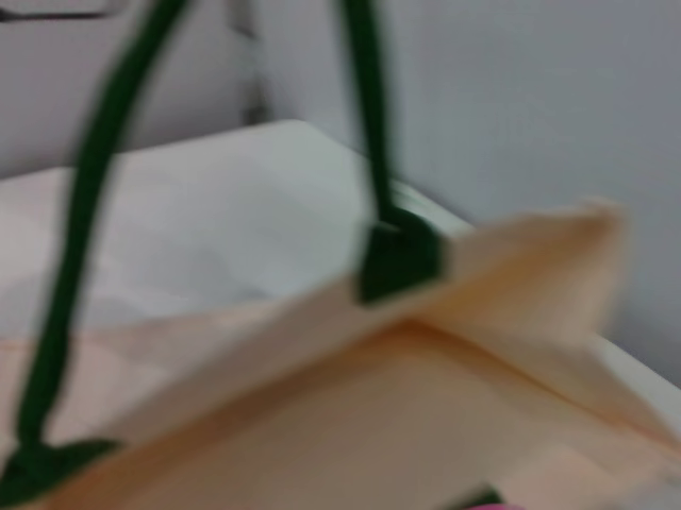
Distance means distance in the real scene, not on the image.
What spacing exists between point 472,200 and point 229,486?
35.7 cm

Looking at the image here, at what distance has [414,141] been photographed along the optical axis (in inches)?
25.38

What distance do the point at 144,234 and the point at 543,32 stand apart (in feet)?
1.225

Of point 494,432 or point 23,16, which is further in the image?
point 23,16

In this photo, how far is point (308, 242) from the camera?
56.6 cm

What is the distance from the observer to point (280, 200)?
63.9 cm

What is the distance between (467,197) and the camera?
60.9 centimetres

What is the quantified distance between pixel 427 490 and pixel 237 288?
229mm

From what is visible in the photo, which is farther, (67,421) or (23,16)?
(23,16)

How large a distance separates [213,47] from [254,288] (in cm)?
40.4

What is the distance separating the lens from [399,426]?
0.386 meters

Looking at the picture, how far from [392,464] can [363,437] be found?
0.084ft

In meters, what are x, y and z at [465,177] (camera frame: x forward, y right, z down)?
(0.602, 0.110, -0.074)

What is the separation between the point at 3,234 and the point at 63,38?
0.232 metres

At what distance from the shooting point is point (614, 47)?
16.47 inches

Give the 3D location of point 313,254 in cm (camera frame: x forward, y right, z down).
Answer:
(54.8, -2.9, -0.2)

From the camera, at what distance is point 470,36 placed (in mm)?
534

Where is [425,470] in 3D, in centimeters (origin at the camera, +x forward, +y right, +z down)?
(35.9, 4.3, 11.9)

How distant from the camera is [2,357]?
439mm

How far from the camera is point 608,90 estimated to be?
434 millimetres
